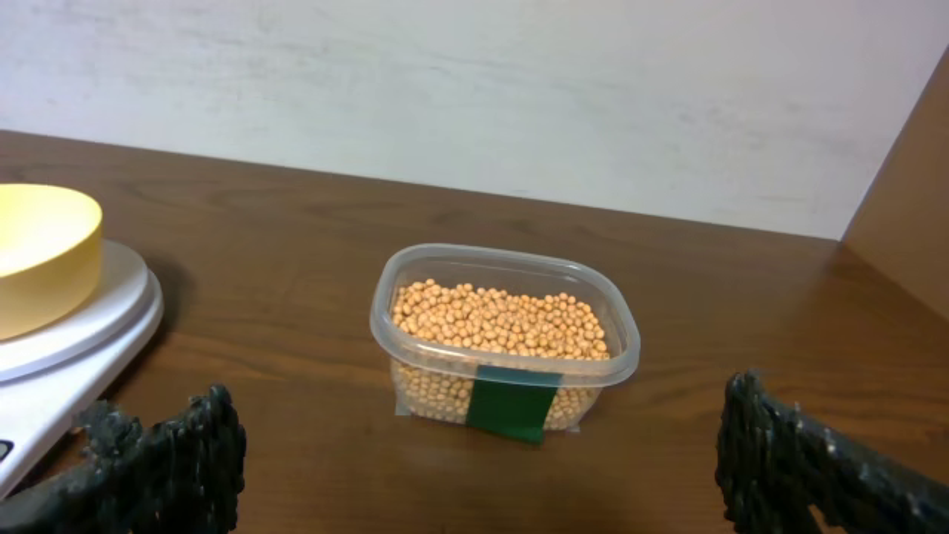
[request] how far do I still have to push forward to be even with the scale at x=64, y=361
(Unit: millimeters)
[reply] Only counting the approach direction, the scale at x=64, y=361 is forward of the fingertip plane by 144 millimeters.
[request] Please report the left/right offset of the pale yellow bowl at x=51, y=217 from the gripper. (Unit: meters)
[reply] To line the gripper up with the pale yellow bowl at x=51, y=217, it needs to move 0.269 meters to the left.
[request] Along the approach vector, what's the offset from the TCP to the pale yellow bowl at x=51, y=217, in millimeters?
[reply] Looking down the gripper's axis, the fingertips are behind the pale yellow bowl at x=51, y=217 by 216 millimeters.
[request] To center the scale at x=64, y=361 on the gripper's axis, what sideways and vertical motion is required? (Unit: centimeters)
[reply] The alignment correction needed for the scale at x=64, y=361 in the gripper frame is 22.5 centimeters to the left and 8.7 centimeters down.
